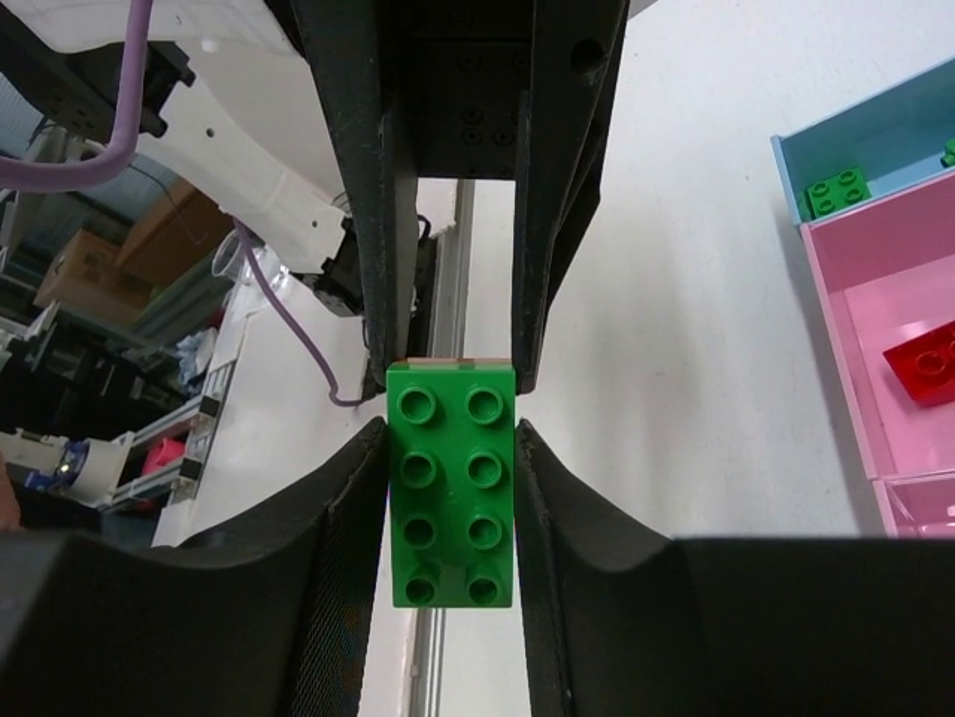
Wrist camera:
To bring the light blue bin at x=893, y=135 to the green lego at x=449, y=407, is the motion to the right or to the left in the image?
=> left
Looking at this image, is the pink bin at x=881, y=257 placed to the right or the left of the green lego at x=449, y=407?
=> right
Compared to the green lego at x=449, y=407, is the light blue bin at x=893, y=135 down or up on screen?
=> up
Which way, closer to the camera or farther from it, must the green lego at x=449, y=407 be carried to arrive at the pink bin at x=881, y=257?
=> farther
